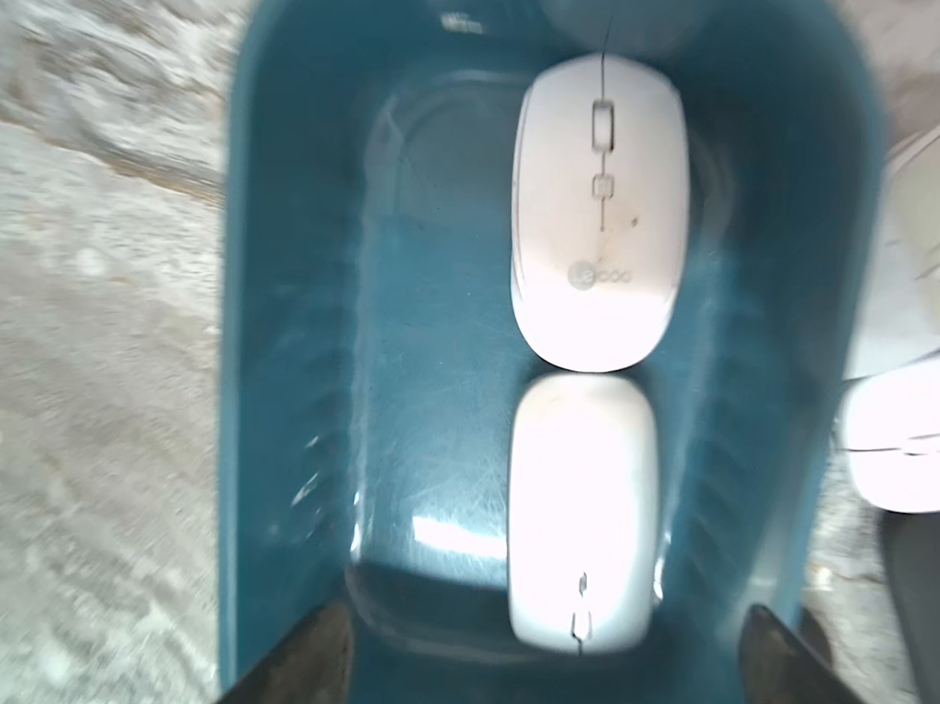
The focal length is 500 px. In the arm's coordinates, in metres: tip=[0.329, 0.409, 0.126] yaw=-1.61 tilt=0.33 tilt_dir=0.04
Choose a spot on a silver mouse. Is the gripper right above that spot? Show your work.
Silver mouse: at (581, 508)
Going straight down, the gripper lands at: (555, 460)
Gap right in the picture ≈ 0.009 m
Gap up in the picture ≈ -0.017 m
Picture right, in the arm's axes = (cos(yaw), sin(yaw)) = (cos(-1.61), sin(-1.61)) = (-0.039, -0.999)
Picture up, in the arm's axes = (-sin(yaw), cos(yaw)) = (0.999, -0.039)
Move = gap right * picture right + gap up * picture up = 0.009 * (-0.039, -0.999) + (-0.017) * (0.999, -0.039) = (-0.017, -0.008) m
New position = tip + move = (0.329, 0.409) + (-0.017, -0.008) = (0.312, 0.401) m
Distance to move = sqrt((-0.017)^2 + (-0.008)^2) = 0.019 m
Lined up (within 0.02 m)? 0.019 < 0.02, so yes
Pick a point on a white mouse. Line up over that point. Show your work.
White mouse: at (602, 214)
Going straight down, the gripper lands at: (555, 460)
Gap right in the picture ≈ 0.014 m
Gap up in the picture ≈ 0.081 m
Picture right, in the arm's axes = (cos(yaw), sin(yaw)) = (cos(-1.61), sin(-1.61)) = (-0.039, -0.999)
Picture up, in the arm's axes = (-sin(yaw), cos(yaw)) = (0.999, -0.039)
Move = gap right * picture right + gap up * picture up = 0.014 * (-0.039, -0.999) + 0.081 * (0.999, -0.039) = (0.080, -0.017) m
New position = tip + move = (0.329, 0.409) + (0.080, -0.017) = (0.409, 0.392) m
Distance to move = sqrt(0.080^2 + (-0.017)^2) = 0.082 m
Lined up to begin with (within 0.02 m)? 0.082 >= 0.02, so no
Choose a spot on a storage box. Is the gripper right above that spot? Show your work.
Storage box: at (273, 290)
Going straight down, the gripper lands at: (555, 460)
Gap right in the picture ≈ -0.083 m
Gap up in the picture ≈ 0.058 m
Picture right, in the arm's axes = (cos(yaw), sin(yaw)) = (cos(-1.61), sin(-1.61)) = (-0.039, -0.999)
Picture up, in the arm's axes = (-sin(yaw), cos(yaw)) = (0.999, -0.039)
Move = gap right * picture right + gap up * picture up = -0.083 * (-0.039, -0.999) + 0.058 * (0.999, -0.039) = (0.061, 0.081) m
New position = tip + move = (0.329, 0.409) + (0.061, 0.081) = (0.390, 0.490) m
Distance to move = sqrt(0.061^2 + 0.081^2) = 0.101 m
Lined up (within 0.02 m)? 0.101 >= 0.02, so no
